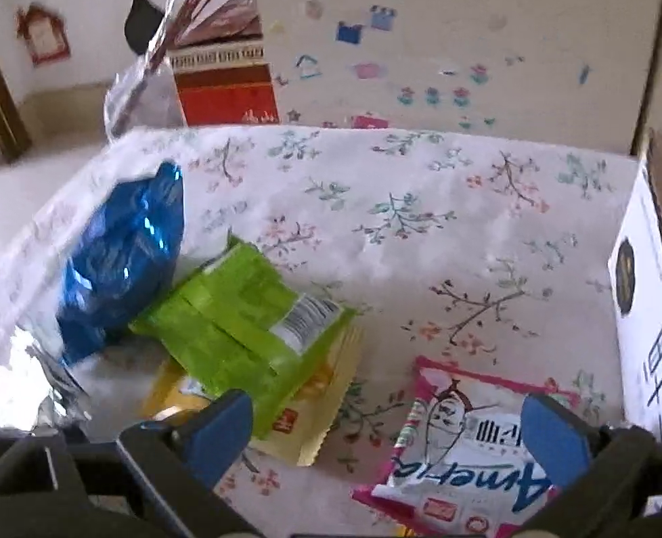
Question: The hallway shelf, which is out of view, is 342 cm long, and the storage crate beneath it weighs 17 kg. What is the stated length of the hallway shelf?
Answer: 342 cm

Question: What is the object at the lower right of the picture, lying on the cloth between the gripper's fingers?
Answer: It is a white packet with pink edges and a cartoon figure printed on it.

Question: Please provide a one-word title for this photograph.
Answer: Snacks

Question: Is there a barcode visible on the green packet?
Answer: Yes, a barcode is visible on the green packet.

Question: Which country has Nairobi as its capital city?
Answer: Kenya

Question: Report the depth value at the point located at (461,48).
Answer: approximately 28.9 cm

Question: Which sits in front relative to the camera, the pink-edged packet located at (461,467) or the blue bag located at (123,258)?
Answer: the pink-edged packet

